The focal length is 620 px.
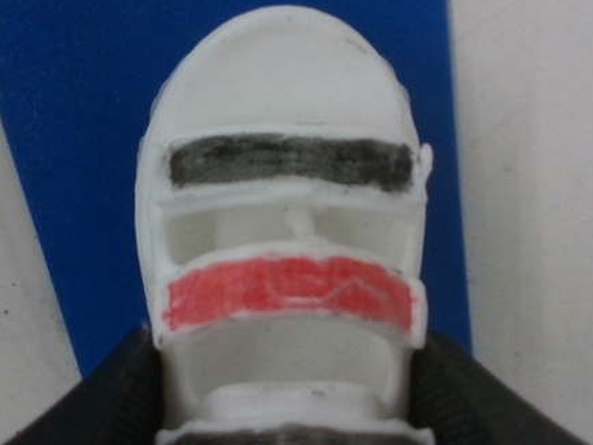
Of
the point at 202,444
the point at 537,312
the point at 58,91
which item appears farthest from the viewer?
the point at 537,312

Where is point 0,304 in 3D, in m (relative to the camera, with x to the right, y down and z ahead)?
(-0.069, 0.019, 0.140)

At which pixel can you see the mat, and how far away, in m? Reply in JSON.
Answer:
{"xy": [45, 109], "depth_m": 0.131}

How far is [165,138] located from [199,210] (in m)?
0.014

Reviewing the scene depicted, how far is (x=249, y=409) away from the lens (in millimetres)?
86

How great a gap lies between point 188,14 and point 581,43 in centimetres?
9.1

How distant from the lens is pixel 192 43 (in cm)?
13.2

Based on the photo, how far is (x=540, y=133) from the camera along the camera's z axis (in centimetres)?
15.5

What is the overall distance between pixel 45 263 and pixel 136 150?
0.112 feet

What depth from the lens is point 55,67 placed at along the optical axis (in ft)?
0.423

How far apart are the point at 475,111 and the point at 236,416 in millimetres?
97

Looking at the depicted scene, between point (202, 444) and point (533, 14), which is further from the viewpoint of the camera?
point (533, 14)

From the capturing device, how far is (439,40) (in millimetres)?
144

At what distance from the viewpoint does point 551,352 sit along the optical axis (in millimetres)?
177

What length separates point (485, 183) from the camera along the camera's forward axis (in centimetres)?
15.6

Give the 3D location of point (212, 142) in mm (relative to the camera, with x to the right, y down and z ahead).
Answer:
(-13, -13, 97)

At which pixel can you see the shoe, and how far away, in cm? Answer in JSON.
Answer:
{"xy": [286, 245], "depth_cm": 9.3}

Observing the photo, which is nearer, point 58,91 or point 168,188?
point 168,188

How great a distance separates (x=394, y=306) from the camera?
0.323ft
